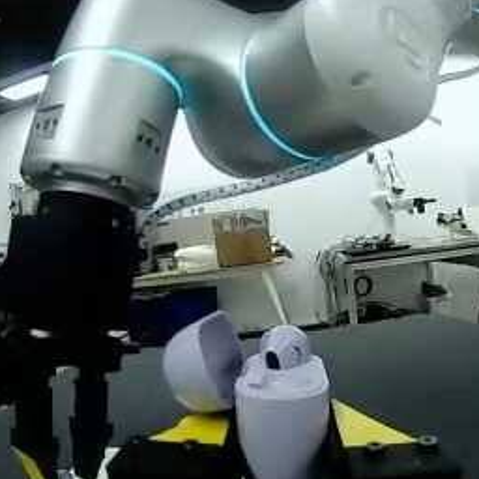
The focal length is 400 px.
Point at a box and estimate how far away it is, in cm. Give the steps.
Position in the image: (238, 232)
Edges: (238, 210), (244, 264)
Size in the image = sqrt((244 - 238)**2 + (264 - 210)**2) = 54 px
Actual size ~ 33.9 cm
Distance from the camera = focal length * actual size / size in the image = 400 * 33.9 / 54 = 251.1 cm
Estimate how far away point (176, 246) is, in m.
2.863
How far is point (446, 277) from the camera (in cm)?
287.1
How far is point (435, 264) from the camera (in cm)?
302.3
